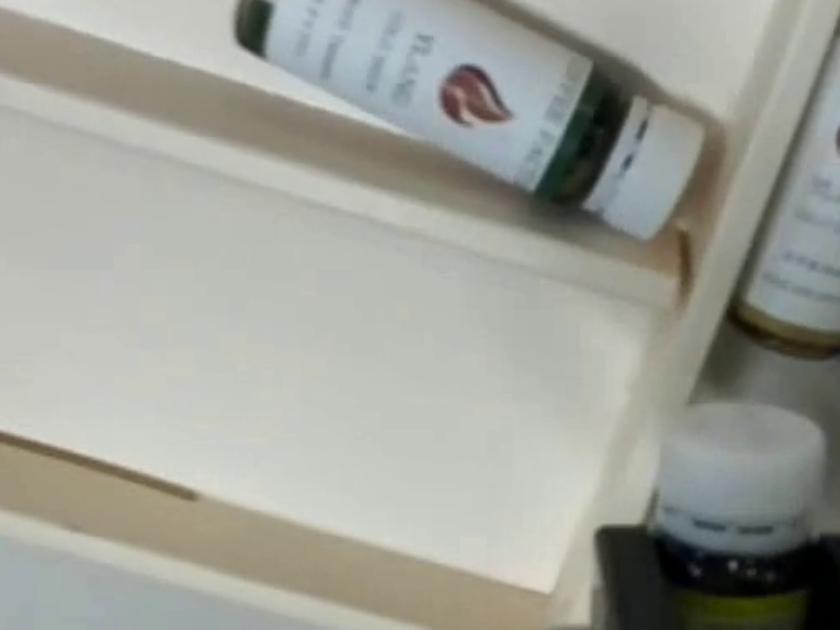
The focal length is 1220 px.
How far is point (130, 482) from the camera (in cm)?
26.1
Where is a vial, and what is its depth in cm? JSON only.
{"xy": [347, 17], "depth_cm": 19.3}
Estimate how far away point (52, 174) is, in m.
0.23
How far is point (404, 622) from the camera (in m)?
0.25
